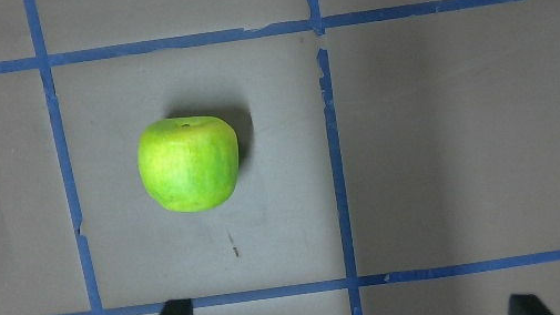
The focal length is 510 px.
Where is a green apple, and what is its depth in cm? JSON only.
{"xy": [187, 154], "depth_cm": 38.0}
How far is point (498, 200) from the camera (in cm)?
46.4
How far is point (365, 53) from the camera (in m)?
0.44
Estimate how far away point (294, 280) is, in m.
0.48
